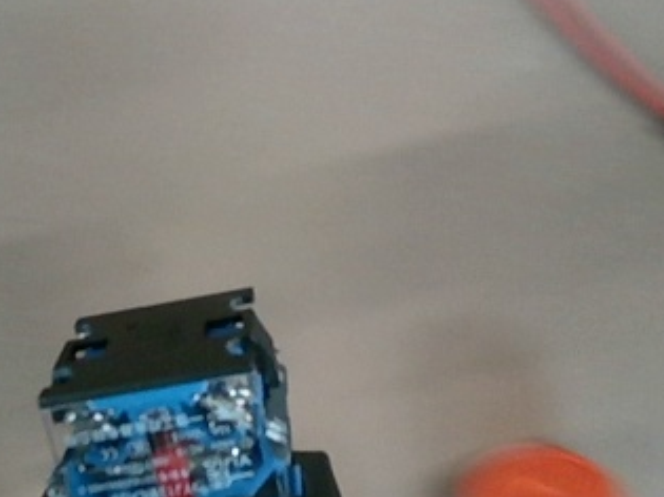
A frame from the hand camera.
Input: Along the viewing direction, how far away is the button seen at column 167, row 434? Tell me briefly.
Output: The camera is 0.121 m from the button seen at column 167, row 434.
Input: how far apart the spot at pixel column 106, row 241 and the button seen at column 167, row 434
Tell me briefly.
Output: That's roughly 0.117 m.
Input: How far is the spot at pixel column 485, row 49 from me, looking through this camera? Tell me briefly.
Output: The camera is 0.224 m from the spot at pixel column 485, row 49.
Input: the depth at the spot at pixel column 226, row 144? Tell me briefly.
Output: 0.222 m from the camera.
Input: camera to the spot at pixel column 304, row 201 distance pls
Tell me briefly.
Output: About 0.233 m.
